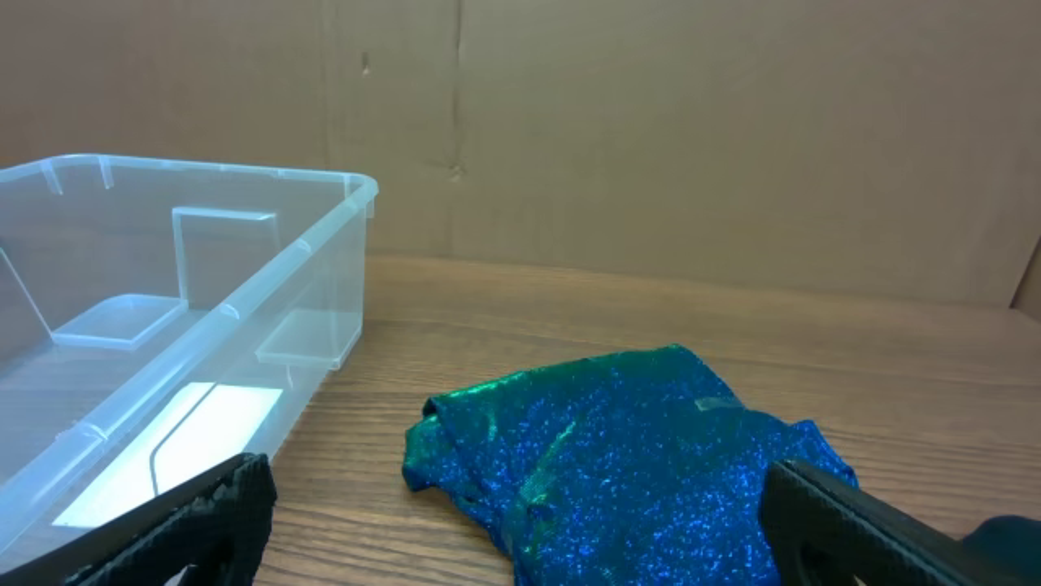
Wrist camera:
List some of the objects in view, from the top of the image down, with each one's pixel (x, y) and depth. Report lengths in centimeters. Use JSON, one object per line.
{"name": "clear plastic bin", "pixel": [161, 323], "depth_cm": 46.2}
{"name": "blue sequin fabric", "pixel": [625, 467], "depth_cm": 29.1}

